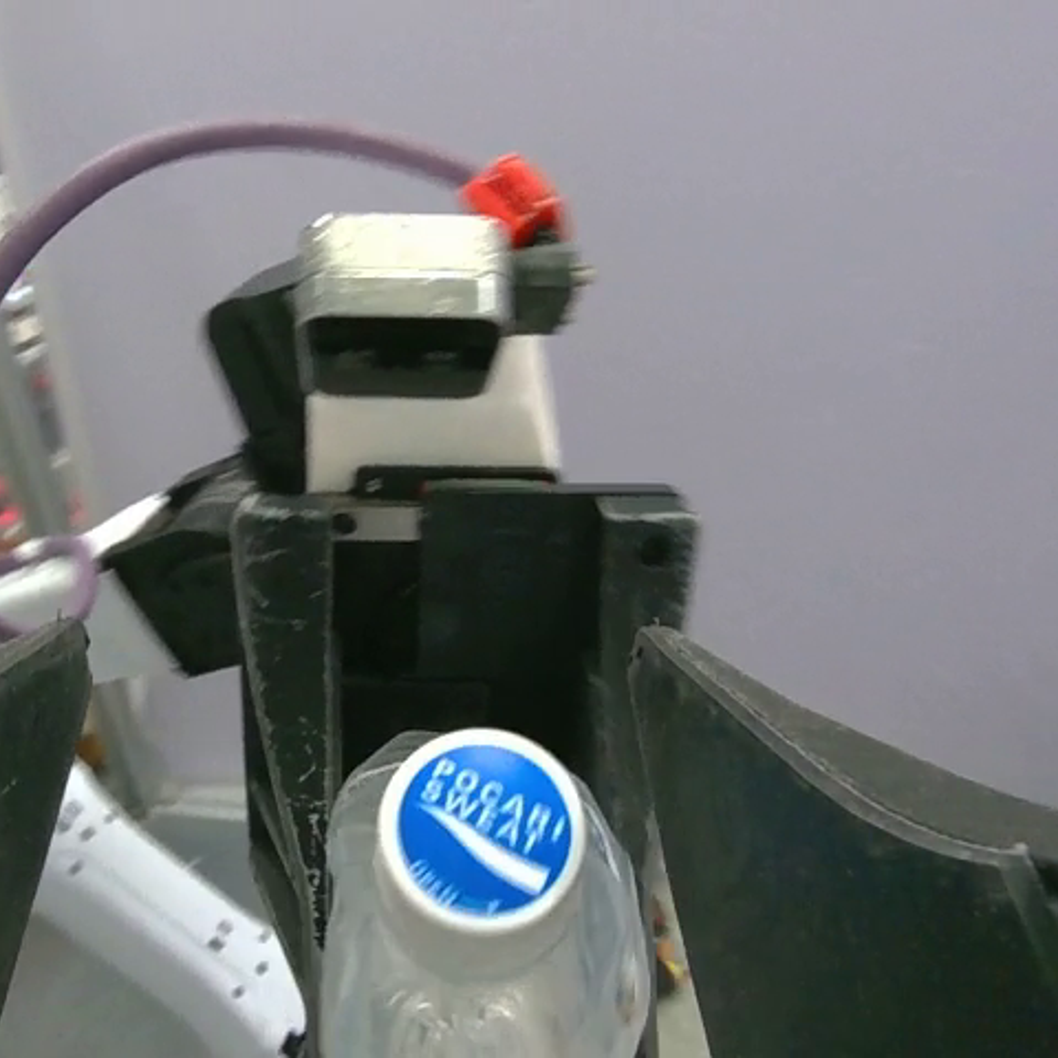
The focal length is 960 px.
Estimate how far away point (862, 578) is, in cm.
64.8
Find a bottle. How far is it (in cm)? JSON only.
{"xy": [488, 957], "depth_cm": 12.8}
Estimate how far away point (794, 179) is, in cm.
54.3
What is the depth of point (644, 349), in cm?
60.5
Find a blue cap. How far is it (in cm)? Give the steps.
Position in the image: (481, 827)
Edges: (381, 857), (579, 803)
Size in the image = sqrt((579 - 381)**2 + (857 - 803)**2) = 205 px
Physical size ~ 2.8 cm
Distance = focal length * physical size / size in the image = 960 * 2.8 / 205 = 13.1 cm
